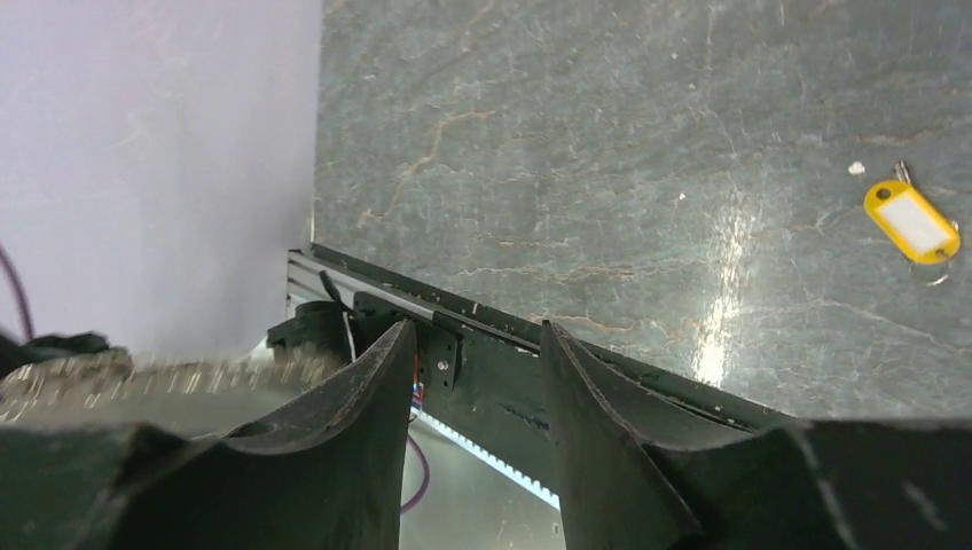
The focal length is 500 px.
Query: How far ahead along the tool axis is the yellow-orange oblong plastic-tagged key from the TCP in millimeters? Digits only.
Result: 91
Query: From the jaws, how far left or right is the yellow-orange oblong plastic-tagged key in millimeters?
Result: 226 right
